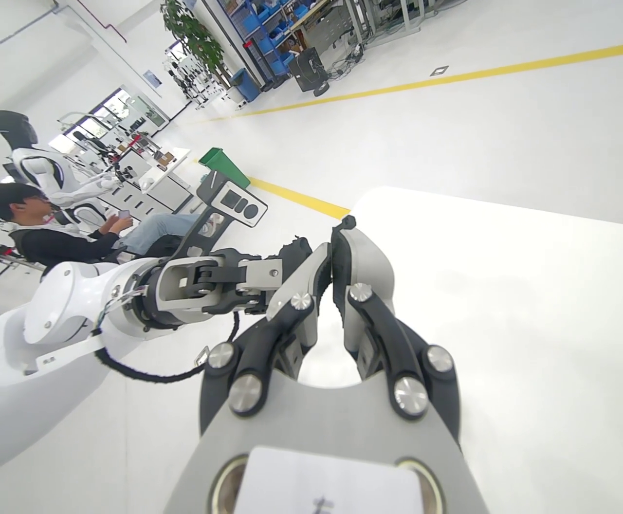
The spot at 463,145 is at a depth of 1.39m.
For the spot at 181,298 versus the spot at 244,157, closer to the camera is the spot at 181,298.
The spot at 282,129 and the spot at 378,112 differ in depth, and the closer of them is the spot at 378,112.
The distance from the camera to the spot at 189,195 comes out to 3.12m.
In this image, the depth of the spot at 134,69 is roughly 5.10m.
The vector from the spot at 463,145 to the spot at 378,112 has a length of 1.03m.
